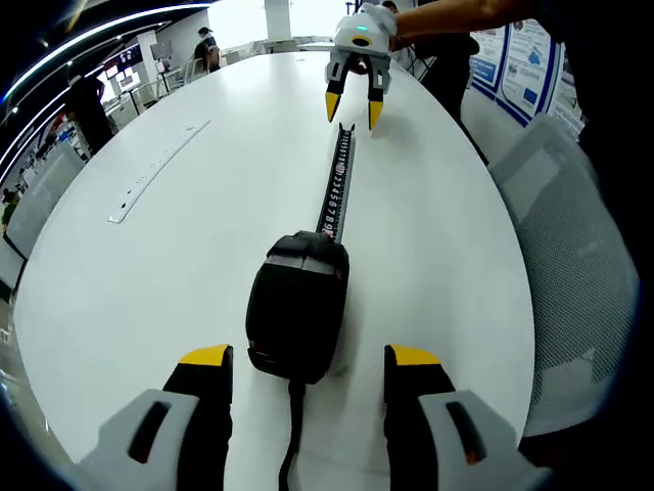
what is distance of the point at (492,234) to the camera
Answer:
20.4 cm
Could you estimate how far the point at (195,94) is from the camera?
Answer:
54.3 cm
How much depth separates the point at (431,214) from the point at (158,183)?
Answer:
3.7 cm
Of the point at (280,411) and the point at (349,178), which has the smaller depth?
Answer:
the point at (280,411)
camera to the point at (293,99) distance pls
Answer:
40.9 cm
